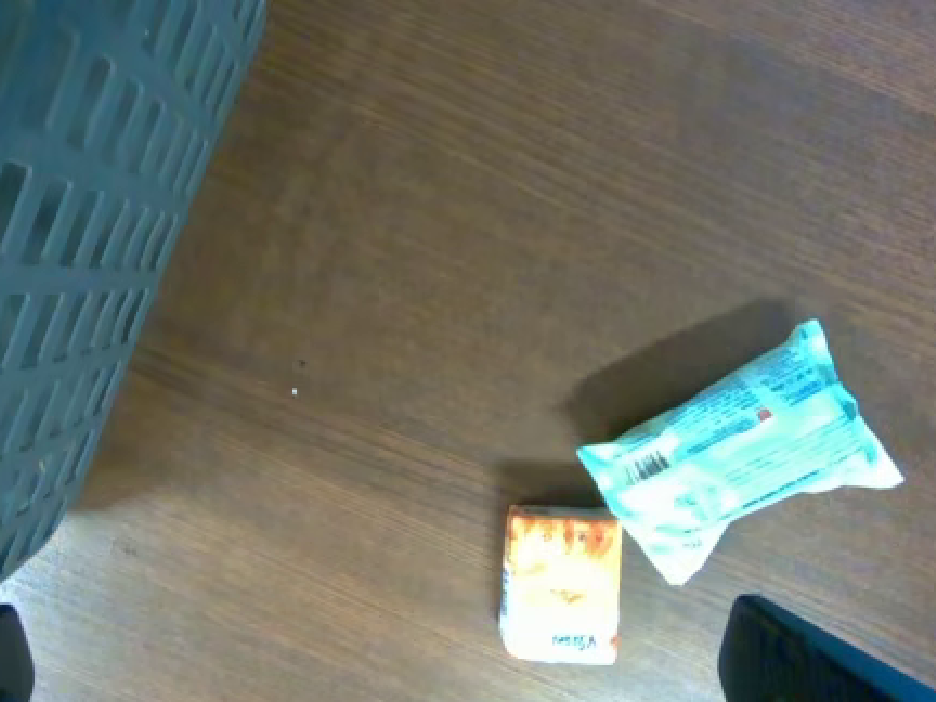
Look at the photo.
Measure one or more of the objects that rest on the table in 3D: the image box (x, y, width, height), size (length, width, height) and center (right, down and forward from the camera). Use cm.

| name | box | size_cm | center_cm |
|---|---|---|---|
| light blue tissue packet | [578, 321, 325, 264] | [12.1, 7.8, 4.4] | [12.4, 5.1, 35.1] |

